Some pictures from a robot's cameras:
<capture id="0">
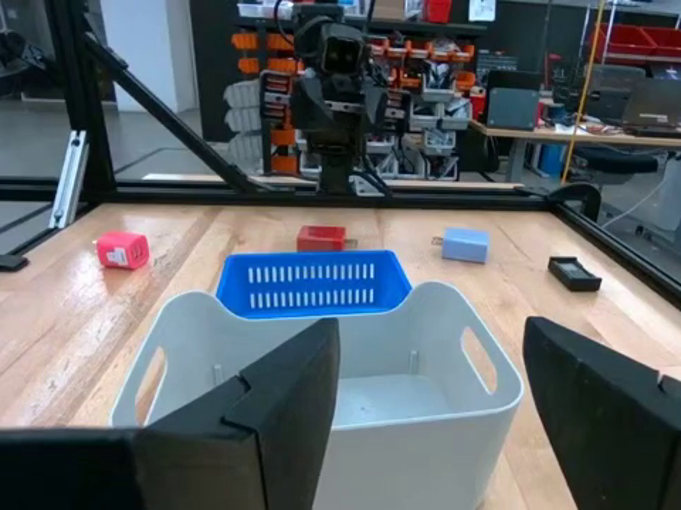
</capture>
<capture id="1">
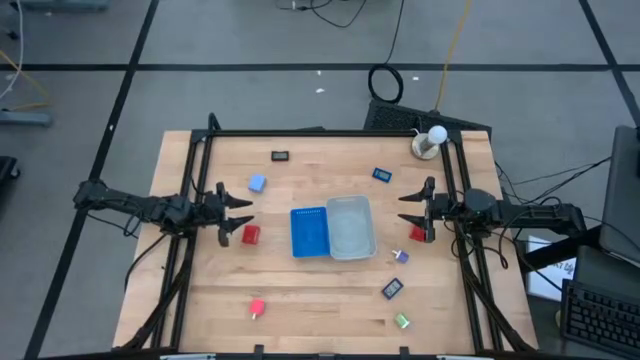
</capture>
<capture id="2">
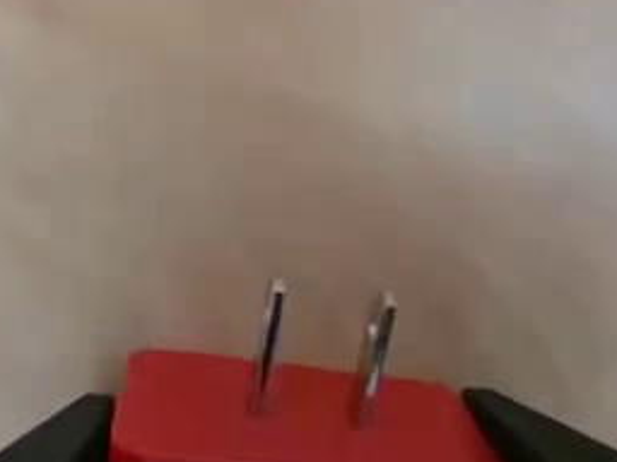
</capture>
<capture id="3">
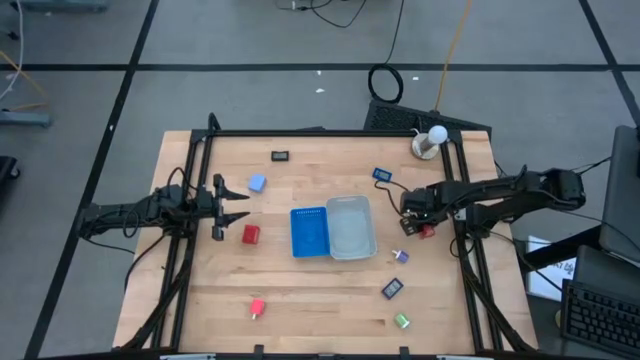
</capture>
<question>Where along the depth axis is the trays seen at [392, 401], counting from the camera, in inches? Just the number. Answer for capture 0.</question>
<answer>12.6</answer>
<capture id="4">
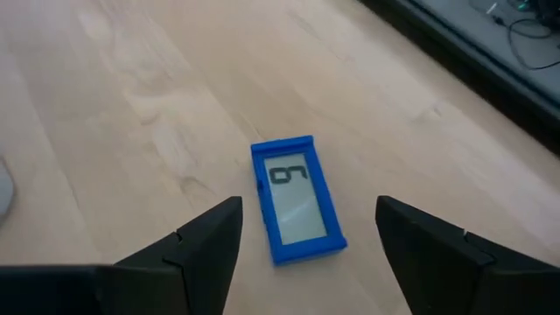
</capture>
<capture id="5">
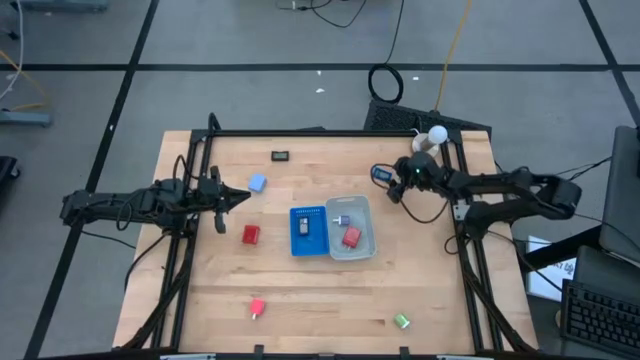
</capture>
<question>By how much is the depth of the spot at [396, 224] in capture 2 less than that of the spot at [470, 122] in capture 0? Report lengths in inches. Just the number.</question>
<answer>80.0</answer>
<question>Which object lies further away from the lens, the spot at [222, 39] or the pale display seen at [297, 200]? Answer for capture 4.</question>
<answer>spot at [222, 39]</answer>
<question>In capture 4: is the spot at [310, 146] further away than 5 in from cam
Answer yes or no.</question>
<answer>yes</answer>
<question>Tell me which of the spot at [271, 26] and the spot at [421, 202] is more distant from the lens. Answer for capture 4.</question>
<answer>spot at [271, 26]</answer>
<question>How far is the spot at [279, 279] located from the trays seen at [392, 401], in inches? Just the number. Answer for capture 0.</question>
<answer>6.4</answer>
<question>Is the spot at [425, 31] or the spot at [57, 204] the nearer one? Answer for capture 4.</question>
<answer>spot at [57, 204]</answer>
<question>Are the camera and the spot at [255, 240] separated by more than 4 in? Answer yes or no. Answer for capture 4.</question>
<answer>yes</answer>
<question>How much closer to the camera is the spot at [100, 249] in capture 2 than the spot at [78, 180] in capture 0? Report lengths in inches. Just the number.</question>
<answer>21.9</answer>
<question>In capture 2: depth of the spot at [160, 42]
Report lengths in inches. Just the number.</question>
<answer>4.0</answer>
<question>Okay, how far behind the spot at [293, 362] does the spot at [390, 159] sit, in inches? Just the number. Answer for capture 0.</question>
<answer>84.9</answer>
